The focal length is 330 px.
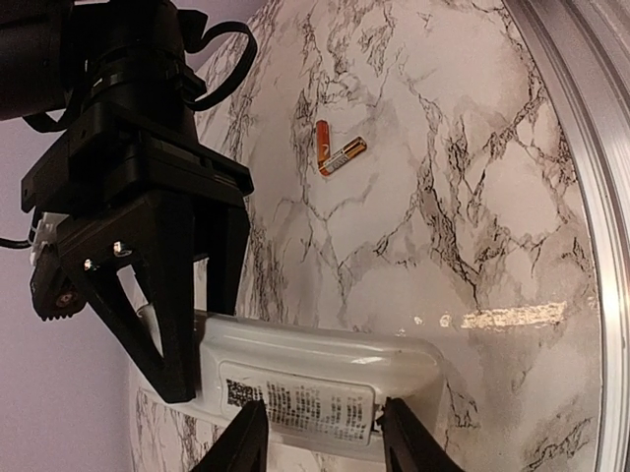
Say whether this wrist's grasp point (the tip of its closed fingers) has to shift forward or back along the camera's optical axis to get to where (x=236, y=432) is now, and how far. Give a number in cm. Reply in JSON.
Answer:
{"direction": "back", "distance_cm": 2.1}

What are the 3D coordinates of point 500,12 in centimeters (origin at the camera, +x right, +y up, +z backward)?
(13.1, 16.9, -17.8)

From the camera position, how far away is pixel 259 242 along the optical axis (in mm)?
315

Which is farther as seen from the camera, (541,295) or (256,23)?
(256,23)

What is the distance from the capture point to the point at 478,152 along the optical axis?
0.591 feet

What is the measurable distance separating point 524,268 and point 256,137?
0.310m

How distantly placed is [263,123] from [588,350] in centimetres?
36.6

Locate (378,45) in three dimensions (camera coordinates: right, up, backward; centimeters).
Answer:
(5.1, 17.6, -25.9)

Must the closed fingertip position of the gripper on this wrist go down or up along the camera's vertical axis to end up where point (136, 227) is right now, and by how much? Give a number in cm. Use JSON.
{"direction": "up", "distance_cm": 5.8}

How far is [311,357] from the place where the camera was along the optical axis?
0.102 metres

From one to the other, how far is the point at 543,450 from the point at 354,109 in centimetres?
27.2

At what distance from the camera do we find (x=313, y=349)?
10.3 centimetres

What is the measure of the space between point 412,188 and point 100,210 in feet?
0.581

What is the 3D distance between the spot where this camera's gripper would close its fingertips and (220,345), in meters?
0.046

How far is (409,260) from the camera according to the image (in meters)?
0.200

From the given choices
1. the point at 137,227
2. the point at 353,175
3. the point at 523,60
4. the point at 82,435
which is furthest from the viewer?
the point at 82,435

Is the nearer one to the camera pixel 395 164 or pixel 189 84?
pixel 189 84

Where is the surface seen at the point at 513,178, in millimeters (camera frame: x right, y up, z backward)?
(107, 36, -162)

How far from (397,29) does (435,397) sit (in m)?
0.284

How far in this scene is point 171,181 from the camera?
0.103 meters

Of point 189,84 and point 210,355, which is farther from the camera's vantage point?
point 189,84

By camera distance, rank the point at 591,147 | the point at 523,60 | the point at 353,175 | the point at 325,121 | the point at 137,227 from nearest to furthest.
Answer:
1. the point at 137,227
2. the point at 591,147
3. the point at 523,60
4. the point at 353,175
5. the point at 325,121

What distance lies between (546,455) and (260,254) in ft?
0.901

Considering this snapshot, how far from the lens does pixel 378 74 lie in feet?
0.826

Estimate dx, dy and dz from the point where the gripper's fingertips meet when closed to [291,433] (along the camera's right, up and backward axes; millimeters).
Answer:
(-11, -14, -10)

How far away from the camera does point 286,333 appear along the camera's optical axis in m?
0.108

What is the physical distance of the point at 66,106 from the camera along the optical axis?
0.425 ft
